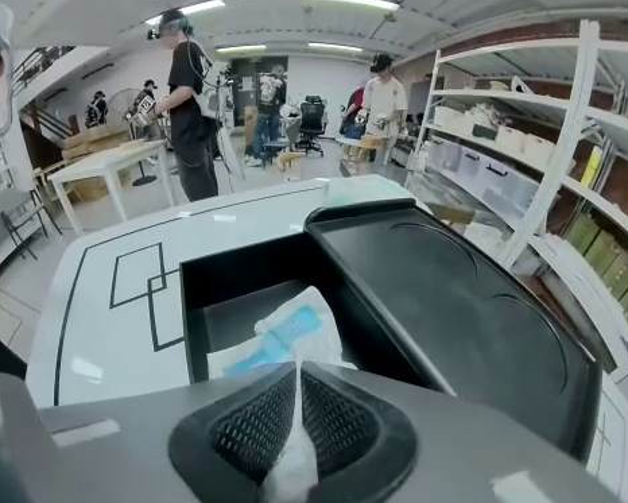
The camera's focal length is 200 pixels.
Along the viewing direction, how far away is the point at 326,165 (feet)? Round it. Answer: 12
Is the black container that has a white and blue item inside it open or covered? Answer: The black container is open.
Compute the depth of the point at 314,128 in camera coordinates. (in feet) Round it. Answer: 14
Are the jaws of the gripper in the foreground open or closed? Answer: The gripper's jaws are closed together.
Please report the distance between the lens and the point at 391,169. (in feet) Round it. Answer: 4
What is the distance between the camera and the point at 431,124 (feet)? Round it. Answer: 7
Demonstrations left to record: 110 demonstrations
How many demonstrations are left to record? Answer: There are 110 demonstrations left to record.
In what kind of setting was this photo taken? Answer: An indoor workshop or laboratory.
